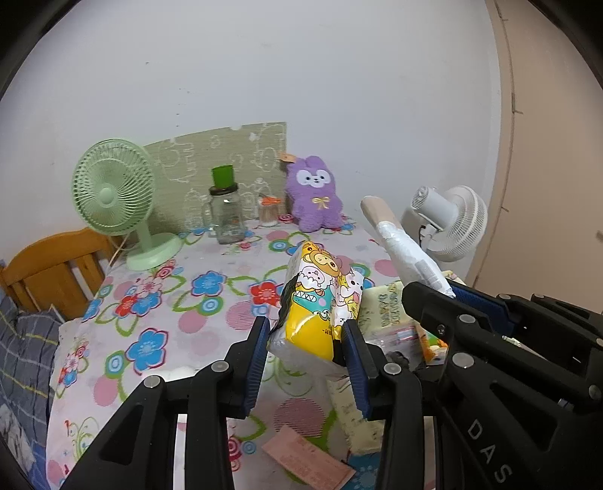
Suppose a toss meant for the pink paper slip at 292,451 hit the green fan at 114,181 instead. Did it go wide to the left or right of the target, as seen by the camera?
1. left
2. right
1.

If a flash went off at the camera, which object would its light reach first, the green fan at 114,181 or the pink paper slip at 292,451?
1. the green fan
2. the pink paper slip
2.

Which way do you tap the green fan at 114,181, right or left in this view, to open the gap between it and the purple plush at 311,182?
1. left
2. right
1.

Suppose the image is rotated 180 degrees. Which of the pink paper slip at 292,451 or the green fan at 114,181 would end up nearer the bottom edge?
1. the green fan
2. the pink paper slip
1.

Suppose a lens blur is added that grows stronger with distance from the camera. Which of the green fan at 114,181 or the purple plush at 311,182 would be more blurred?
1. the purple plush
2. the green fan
1.

